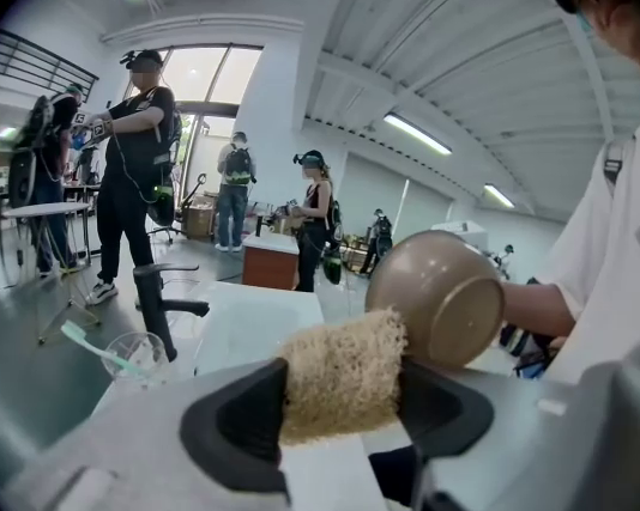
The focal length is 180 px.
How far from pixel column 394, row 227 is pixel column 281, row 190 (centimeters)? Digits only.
285.8
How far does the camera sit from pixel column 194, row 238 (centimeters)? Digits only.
276.4
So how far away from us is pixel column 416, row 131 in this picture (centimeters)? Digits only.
208.6
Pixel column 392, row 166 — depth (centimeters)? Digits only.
387.1
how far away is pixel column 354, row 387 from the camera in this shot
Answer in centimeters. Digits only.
7.0
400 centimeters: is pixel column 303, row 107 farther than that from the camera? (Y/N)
N
